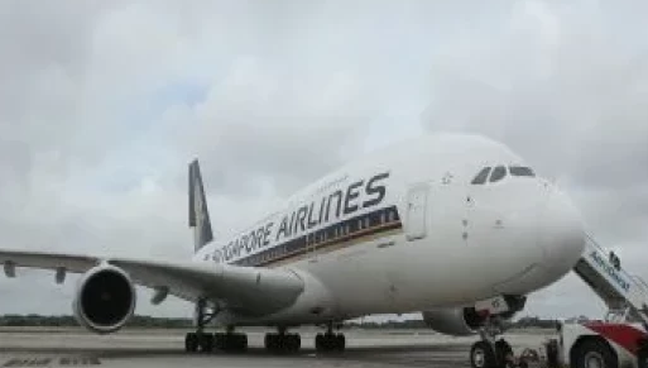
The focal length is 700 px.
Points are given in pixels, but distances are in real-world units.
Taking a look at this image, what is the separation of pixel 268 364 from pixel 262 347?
10942 mm

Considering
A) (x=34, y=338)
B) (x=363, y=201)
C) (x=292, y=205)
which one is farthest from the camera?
(x=34, y=338)

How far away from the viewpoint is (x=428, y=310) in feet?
51.0

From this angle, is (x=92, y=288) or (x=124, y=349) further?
(x=124, y=349)

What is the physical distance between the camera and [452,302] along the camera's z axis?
13.5m

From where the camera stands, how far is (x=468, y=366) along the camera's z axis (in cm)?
1513

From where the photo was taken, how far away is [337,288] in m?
16.9

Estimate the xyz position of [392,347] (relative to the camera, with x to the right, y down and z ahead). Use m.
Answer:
(2.58, 6.18, 26.41)

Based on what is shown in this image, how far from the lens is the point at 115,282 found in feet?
53.4

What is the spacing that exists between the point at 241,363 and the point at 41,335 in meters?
34.7

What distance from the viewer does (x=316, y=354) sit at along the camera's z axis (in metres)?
20.4

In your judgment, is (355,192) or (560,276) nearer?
(560,276)

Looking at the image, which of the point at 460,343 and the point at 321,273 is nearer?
the point at 321,273

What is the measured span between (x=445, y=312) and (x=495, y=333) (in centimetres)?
470

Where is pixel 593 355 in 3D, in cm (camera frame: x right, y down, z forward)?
(440, 282, 1135)

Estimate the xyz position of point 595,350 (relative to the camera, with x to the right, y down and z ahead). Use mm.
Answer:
(4428, 2730, 11321)

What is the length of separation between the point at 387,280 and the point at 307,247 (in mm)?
3634

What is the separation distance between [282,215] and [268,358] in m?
4.47

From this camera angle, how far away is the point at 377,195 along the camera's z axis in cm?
1526

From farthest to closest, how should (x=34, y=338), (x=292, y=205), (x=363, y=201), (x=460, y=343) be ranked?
(x=34, y=338)
(x=460, y=343)
(x=292, y=205)
(x=363, y=201)

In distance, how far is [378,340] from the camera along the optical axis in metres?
36.4

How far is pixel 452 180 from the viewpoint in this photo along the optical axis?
13.3 m

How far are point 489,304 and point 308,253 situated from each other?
20.0 feet
